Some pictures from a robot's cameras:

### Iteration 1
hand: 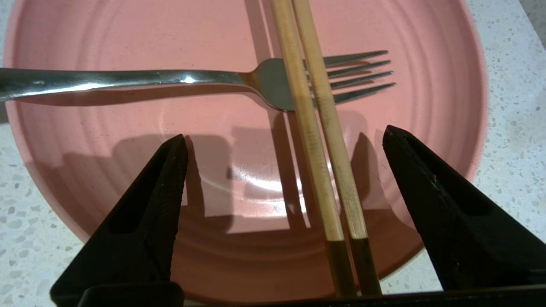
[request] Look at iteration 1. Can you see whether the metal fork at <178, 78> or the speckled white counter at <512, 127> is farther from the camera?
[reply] The speckled white counter

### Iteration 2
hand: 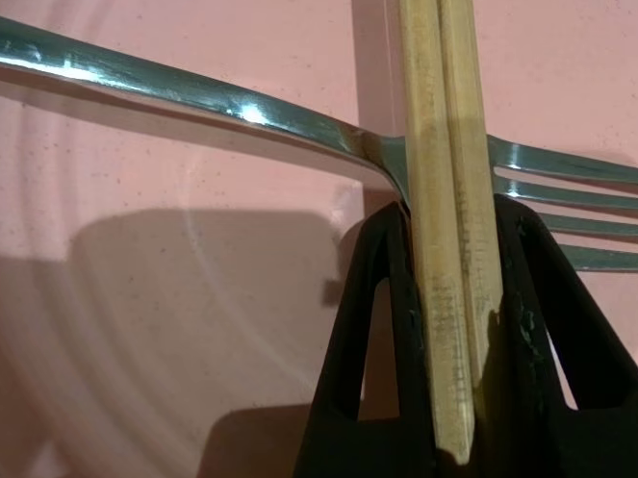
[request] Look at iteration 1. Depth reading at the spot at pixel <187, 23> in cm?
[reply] Around 14.0 centimetres
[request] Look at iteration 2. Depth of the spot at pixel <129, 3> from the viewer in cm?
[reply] Around 14.2 centimetres
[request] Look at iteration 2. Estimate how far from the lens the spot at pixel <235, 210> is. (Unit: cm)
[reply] Around 13.5 centimetres
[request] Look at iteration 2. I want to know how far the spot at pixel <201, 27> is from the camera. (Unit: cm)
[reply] Around 14.2 centimetres
